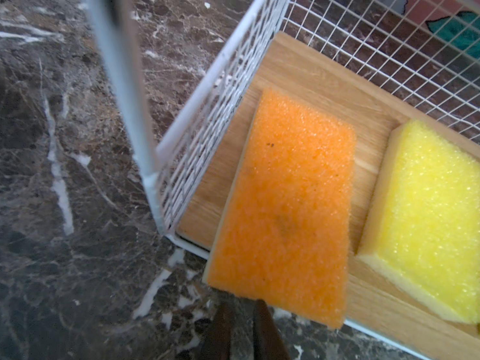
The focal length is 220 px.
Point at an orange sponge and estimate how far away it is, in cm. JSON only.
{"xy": [281, 244], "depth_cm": 10.9}
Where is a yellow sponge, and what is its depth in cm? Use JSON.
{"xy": [424, 233], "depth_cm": 13.3}
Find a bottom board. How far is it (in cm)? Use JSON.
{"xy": [296, 70], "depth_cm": 18.5}
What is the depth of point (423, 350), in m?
0.130
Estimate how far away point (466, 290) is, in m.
0.127
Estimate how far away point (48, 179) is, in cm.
12.4
